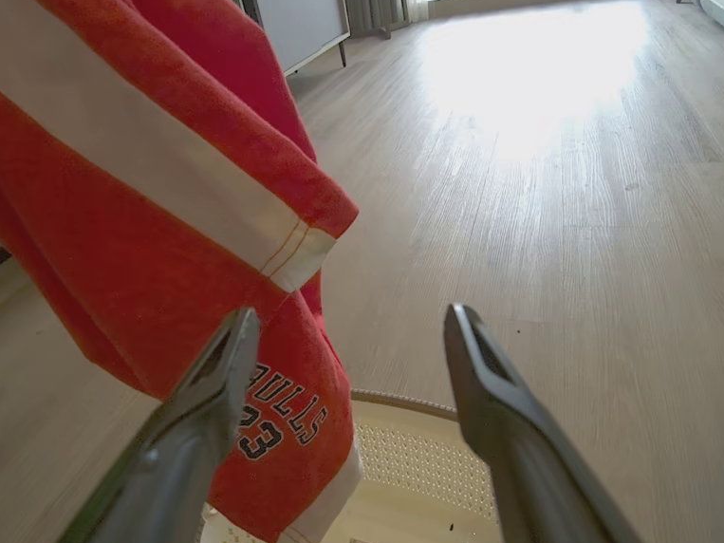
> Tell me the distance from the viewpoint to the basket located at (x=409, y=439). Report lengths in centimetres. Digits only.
48.7
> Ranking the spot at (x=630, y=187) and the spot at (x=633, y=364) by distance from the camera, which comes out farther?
spot at (x=630, y=187)
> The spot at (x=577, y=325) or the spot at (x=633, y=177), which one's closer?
spot at (x=577, y=325)
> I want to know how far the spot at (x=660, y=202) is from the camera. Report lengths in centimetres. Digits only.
97.9
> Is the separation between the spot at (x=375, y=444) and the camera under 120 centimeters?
yes
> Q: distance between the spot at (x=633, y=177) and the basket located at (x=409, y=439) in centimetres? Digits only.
90.4
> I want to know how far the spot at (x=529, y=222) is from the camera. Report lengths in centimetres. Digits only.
100.8
